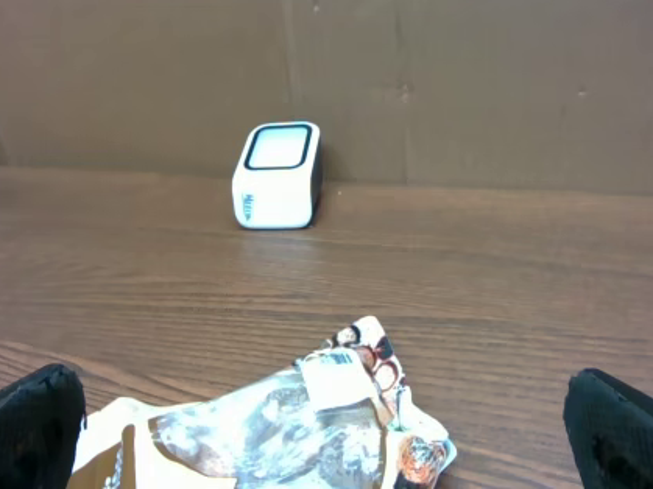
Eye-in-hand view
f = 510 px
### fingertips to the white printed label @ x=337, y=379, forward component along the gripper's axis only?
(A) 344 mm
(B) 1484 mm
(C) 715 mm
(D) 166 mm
(D) 166 mm

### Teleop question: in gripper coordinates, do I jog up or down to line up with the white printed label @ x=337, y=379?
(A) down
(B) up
(A) down

